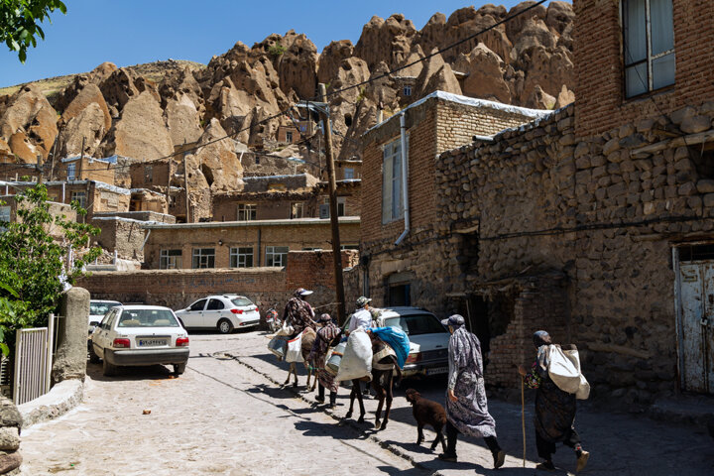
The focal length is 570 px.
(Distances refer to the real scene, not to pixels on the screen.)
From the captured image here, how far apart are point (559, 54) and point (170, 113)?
5007cm

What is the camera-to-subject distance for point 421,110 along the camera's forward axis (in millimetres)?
14742

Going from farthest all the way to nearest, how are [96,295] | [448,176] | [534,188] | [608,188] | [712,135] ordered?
[96,295] → [448,176] → [534,188] → [608,188] → [712,135]

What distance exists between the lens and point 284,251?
1404 inches

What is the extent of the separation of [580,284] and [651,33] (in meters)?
4.21

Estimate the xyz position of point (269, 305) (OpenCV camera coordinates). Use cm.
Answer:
(-393, 304, 2564)

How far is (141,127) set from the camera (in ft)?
228

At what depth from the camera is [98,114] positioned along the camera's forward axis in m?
74.4

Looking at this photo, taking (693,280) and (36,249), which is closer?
(693,280)

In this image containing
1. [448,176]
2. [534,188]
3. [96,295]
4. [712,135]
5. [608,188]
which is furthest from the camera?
[96,295]

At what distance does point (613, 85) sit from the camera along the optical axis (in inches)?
368

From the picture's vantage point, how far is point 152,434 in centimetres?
781

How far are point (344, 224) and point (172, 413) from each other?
25.2 meters

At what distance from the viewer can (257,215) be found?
44.3 meters

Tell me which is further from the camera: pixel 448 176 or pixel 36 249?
pixel 448 176

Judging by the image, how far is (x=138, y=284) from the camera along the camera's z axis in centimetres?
2873

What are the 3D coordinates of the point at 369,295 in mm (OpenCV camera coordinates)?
(381, 1753, 17625)

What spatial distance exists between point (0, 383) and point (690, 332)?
1022 centimetres

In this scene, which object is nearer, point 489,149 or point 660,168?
point 660,168

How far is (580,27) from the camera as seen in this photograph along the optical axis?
1005 centimetres

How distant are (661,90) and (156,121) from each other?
2785 inches

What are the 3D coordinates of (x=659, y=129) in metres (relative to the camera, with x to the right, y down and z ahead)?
(4.43, -1.59, 8.39)

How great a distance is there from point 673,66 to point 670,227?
8.26 feet
